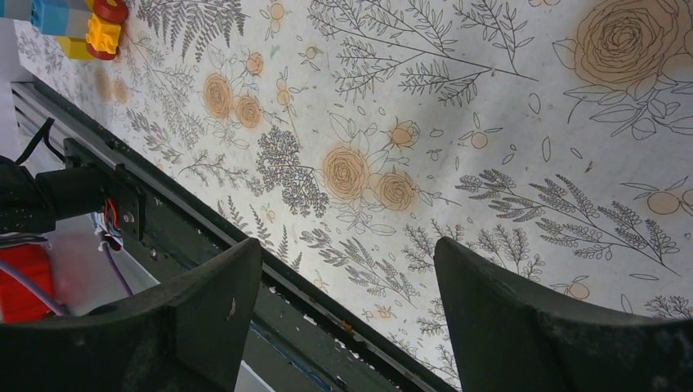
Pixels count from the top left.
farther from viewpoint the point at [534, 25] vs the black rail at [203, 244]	the black rail at [203, 244]
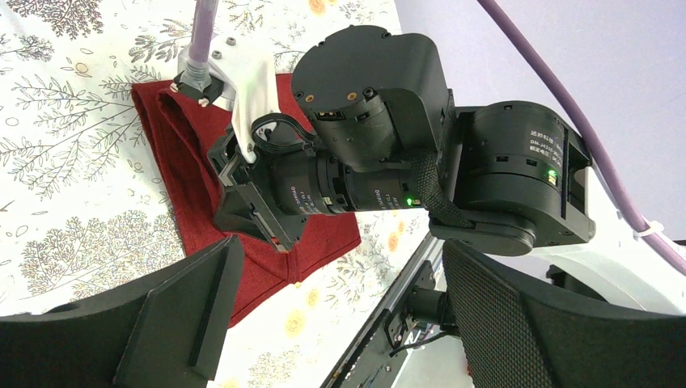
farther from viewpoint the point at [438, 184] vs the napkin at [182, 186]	the napkin at [182, 186]
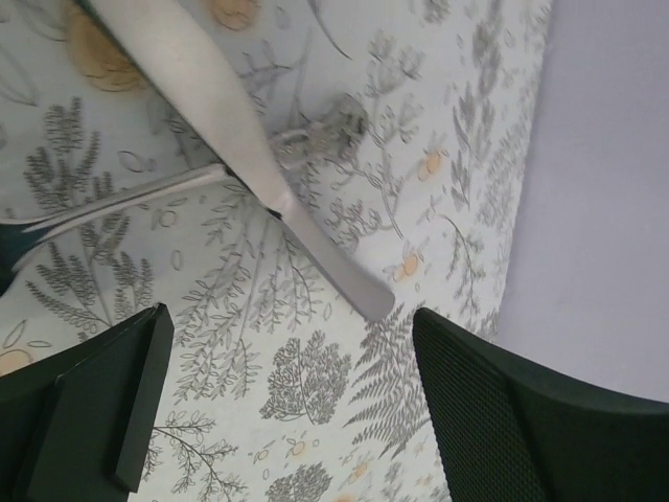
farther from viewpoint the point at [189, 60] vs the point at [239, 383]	the point at [239, 383]
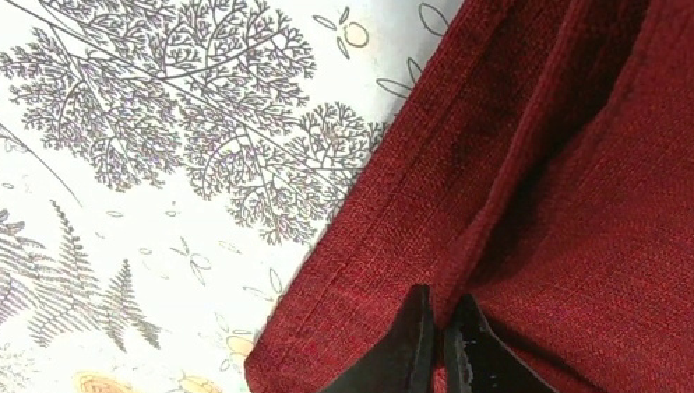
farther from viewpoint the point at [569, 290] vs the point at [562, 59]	the point at [569, 290]
